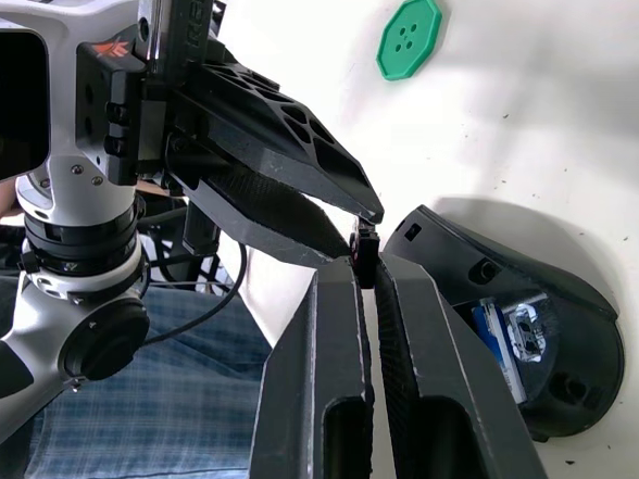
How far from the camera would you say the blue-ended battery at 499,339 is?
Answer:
141 millimetres.
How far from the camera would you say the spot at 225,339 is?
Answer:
830 millimetres.
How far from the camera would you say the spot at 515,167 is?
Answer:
170 millimetres.
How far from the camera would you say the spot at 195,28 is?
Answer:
118 millimetres.
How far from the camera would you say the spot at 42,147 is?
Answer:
127 millimetres.
